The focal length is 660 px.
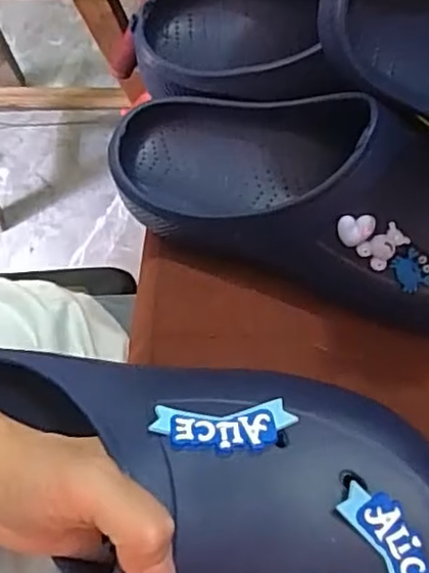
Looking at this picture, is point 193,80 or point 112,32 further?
point 112,32

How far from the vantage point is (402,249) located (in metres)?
0.345

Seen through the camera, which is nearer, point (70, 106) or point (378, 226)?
point (378, 226)

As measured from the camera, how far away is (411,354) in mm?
384

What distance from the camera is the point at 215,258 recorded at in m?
0.402

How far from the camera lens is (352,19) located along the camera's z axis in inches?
12.81

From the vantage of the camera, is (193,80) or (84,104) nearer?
(193,80)

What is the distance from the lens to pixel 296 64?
0.378 metres

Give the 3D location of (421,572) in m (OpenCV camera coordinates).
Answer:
(0.087, 0.119, 0.268)

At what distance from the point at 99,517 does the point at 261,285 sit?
19.4 centimetres

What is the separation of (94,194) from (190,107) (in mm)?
792

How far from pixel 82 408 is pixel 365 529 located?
13.6cm

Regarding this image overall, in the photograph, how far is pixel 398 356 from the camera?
1.263 ft

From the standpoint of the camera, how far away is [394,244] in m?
0.343

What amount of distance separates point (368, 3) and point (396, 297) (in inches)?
6.17

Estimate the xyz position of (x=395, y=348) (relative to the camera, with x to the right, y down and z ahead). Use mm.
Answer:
(109, 37, 385)

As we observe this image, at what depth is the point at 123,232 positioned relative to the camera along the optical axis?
115.0 centimetres

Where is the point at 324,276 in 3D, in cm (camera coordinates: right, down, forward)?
(6.3, -0.6, 37.0)

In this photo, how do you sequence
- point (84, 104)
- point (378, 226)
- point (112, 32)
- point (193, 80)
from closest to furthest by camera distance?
1. point (378, 226)
2. point (193, 80)
3. point (112, 32)
4. point (84, 104)

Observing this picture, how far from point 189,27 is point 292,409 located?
10.84 inches

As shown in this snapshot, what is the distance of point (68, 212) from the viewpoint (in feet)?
3.827

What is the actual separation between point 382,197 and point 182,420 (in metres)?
0.152

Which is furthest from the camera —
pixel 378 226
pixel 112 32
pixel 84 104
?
pixel 84 104
